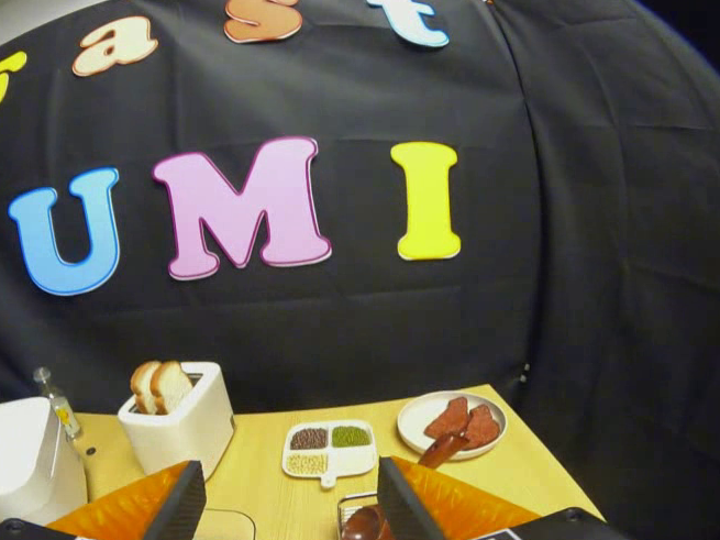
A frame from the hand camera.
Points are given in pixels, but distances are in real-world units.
The direct distance between pixel (560, 409) and pixel (96, 405) works out to 1263 mm.
The camera sees pixel (25, 167) at a depth of 517 mm.
The distance separating pixel (478, 143) and pixel (90, 339) is roughly 1104 mm.
The range from the camera to pixel (190, 415) is 430 mm.
